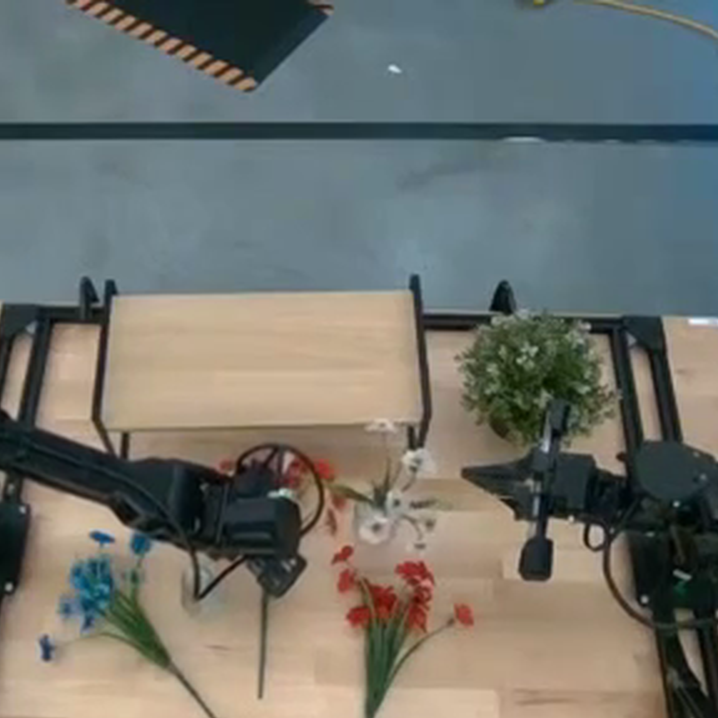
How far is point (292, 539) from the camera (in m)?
0.82
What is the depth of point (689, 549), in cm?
92.1
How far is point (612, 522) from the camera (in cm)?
80.5
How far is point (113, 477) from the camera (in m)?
0.74
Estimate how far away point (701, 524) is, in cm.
77.0
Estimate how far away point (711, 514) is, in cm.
78.4
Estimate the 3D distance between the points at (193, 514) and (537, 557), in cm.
34.1
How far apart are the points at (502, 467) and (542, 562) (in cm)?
10.7
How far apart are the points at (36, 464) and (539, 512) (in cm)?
49.6
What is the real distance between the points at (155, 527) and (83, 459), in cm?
9.4
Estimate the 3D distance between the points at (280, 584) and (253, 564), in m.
0.06
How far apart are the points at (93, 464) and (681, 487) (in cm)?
53.5
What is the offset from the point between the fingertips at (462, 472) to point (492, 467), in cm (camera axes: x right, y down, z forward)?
2.9, -0.6, -1.2
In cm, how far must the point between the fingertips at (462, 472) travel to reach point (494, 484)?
3.7
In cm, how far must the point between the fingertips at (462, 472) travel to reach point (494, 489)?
4.0
